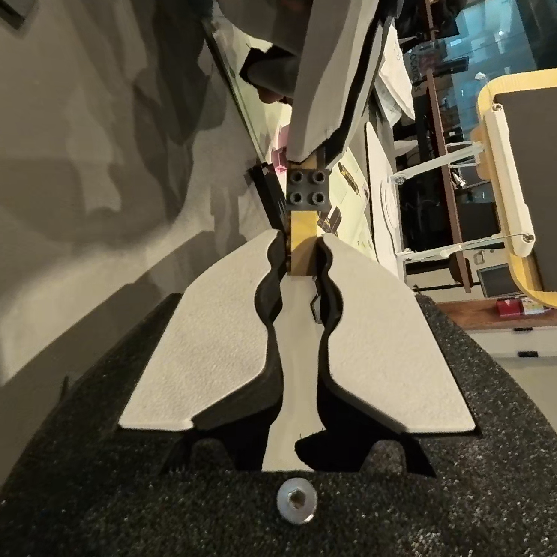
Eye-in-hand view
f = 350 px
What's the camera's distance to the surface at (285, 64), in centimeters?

About 16 centimeters.

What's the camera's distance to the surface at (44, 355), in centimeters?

About 10 centimeters.

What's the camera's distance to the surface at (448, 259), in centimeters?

About 187 centimeters.

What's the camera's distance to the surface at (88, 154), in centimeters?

About 11 centimeters.

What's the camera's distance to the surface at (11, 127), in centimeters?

About 10 centimeters.

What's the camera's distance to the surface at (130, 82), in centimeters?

About 13 centimeters.

